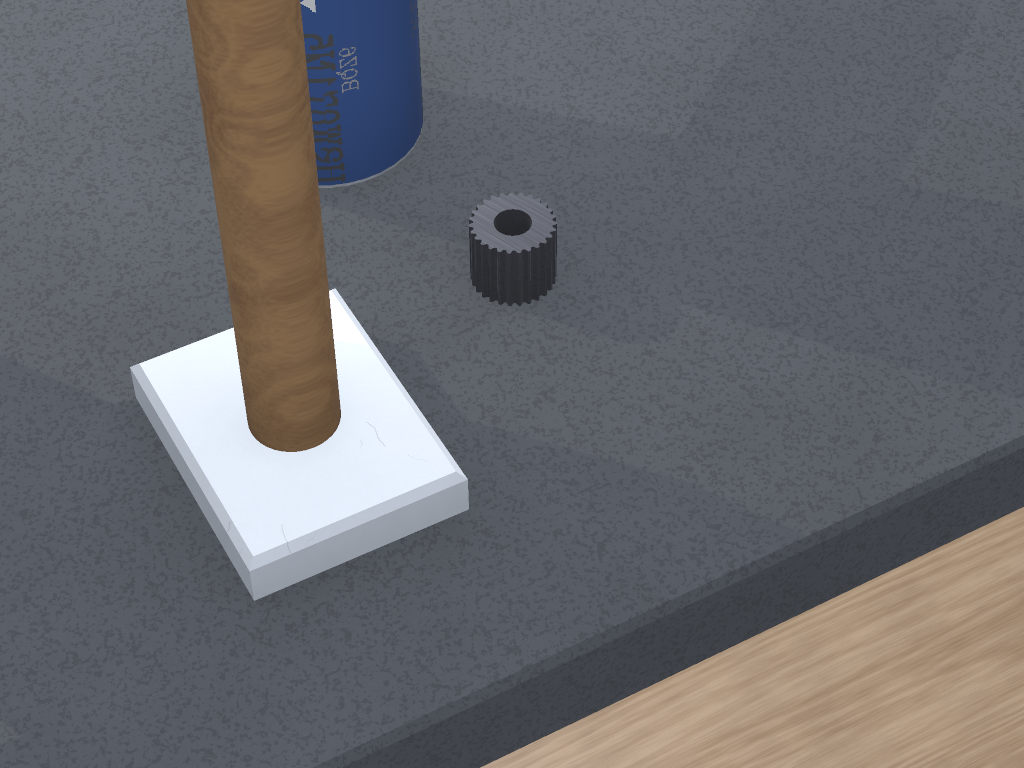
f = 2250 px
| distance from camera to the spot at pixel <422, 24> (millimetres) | 657 |
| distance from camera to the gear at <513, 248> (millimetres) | 566 |
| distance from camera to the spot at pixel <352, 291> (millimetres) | 583 |
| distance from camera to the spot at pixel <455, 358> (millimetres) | 567 |
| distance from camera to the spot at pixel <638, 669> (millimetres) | 525 |
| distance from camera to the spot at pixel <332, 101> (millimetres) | 582 |
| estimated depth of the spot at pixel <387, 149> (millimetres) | 603 |
